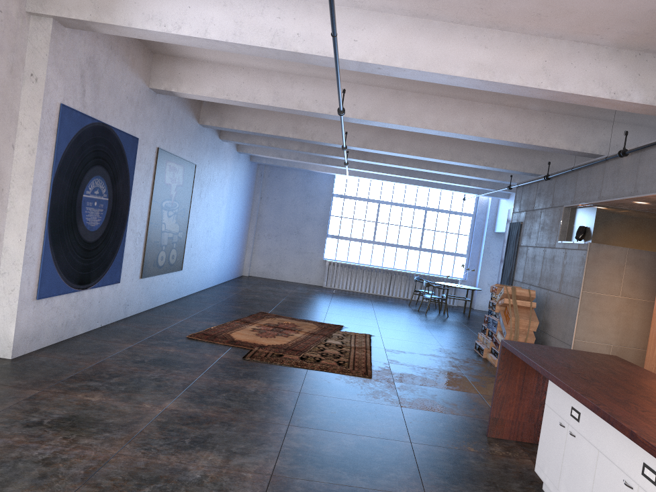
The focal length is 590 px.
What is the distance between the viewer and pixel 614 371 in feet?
15.5

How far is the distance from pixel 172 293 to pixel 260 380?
214 inches

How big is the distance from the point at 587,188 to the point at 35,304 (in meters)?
7.40

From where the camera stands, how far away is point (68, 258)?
714 centimetres

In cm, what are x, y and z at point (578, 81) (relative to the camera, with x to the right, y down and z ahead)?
(248, -163, 583)

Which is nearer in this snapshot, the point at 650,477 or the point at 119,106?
the point at 650,477

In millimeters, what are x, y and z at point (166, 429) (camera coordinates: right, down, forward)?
(-1297, 1473, 4810)

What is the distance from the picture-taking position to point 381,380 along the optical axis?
24.3 feet

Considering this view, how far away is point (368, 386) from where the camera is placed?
23.1 feet

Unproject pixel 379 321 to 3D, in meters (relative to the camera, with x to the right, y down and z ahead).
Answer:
(1.12, 1.63, 12.82)

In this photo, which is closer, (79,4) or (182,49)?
(79,4)

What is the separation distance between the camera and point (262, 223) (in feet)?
62.8

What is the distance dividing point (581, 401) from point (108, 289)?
6709mm

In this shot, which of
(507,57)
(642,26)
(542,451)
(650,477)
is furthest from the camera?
(507,57)

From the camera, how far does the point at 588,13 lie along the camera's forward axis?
514 cm

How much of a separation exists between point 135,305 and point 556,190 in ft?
23.7

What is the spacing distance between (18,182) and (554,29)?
5.49 m

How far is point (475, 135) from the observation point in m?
8.74

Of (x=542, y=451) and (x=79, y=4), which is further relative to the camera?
(x=79, y=4)

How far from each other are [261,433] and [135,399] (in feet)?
4.27

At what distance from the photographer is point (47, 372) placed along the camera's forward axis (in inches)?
234

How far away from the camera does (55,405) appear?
5041mm

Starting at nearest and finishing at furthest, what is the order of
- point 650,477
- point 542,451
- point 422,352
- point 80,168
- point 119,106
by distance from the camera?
point 650,477 → point 542,451 → point 80,168 → point 119,106 → point 422,352
